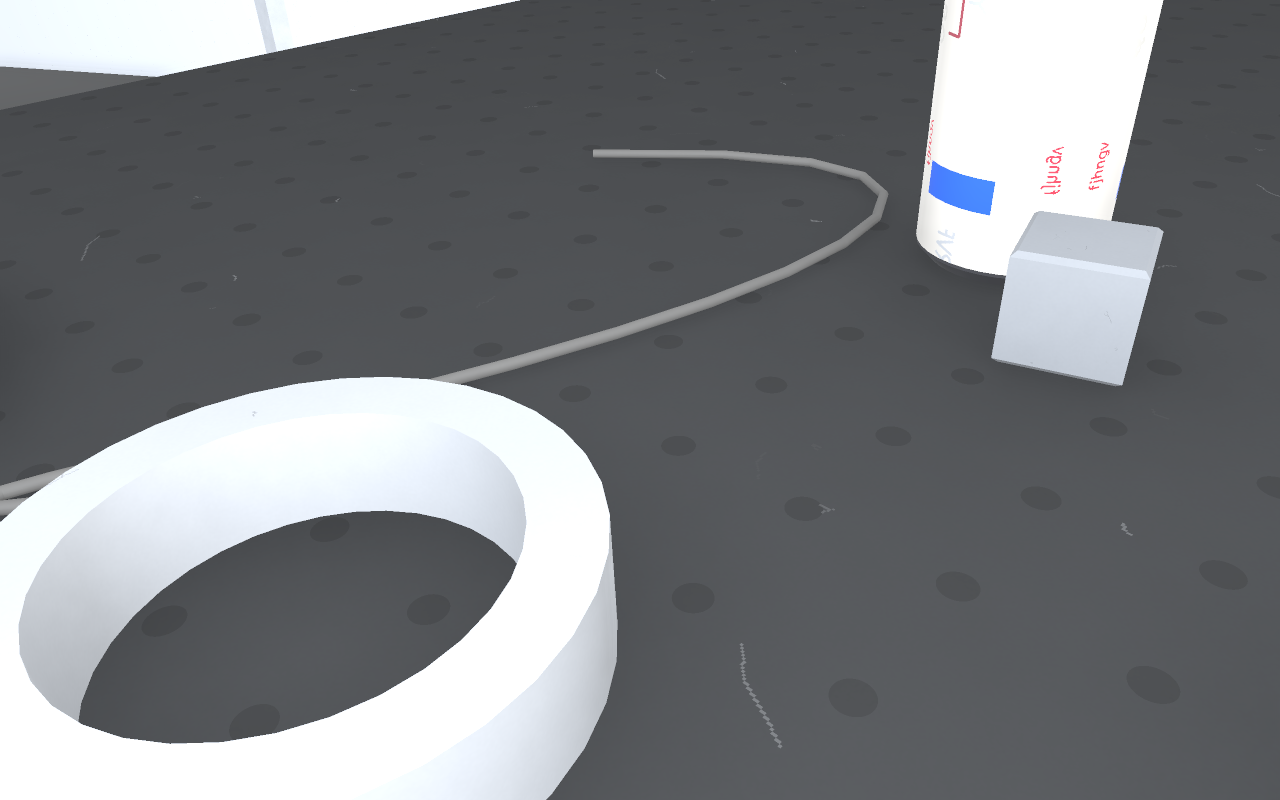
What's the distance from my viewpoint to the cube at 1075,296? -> 8.7 in.
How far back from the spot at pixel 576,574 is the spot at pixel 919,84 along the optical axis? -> Estimated 12.3 in.
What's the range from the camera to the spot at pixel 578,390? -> 9.2 in or so.
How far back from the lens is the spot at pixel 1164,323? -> 9.9 in or so.
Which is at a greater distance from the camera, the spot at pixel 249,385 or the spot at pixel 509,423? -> It would be the spot at pixel 249,385.
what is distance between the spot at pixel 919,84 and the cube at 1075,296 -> I'd say 10.6 in.
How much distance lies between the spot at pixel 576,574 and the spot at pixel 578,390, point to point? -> My estimate is 3.7 in.
